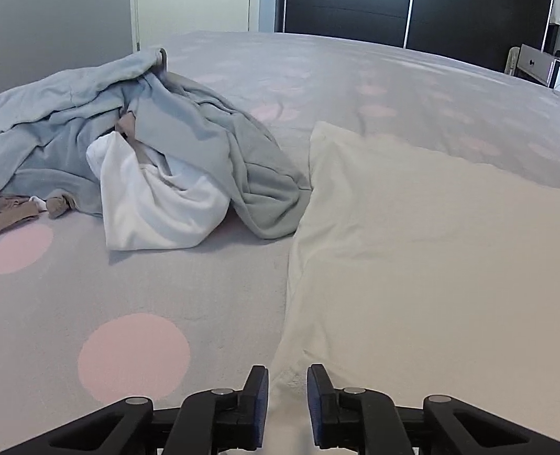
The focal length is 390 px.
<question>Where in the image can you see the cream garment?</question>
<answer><471, 266></answer>
